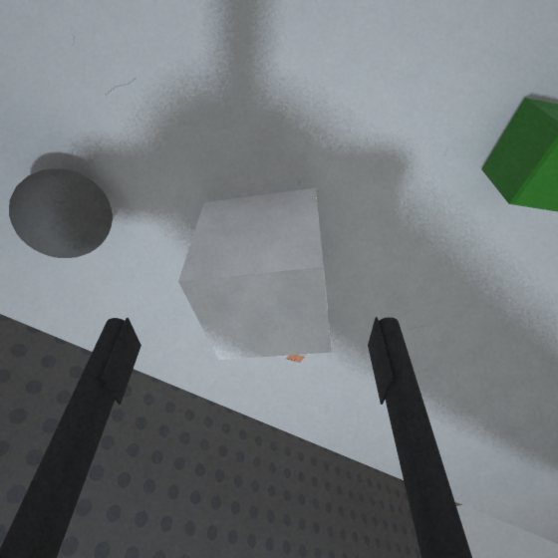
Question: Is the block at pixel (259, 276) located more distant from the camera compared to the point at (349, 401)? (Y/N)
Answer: N

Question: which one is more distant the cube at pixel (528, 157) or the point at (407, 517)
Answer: My answer is the point at (407, 517).

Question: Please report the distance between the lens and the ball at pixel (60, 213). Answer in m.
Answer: Maybe 0.153m.

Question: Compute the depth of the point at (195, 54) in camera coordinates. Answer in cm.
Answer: That's 14.1cm.

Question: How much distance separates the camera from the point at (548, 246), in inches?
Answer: The depth is 8.0in.

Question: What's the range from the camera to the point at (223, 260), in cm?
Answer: The camera is 15.1cm from the point at (223, 260).

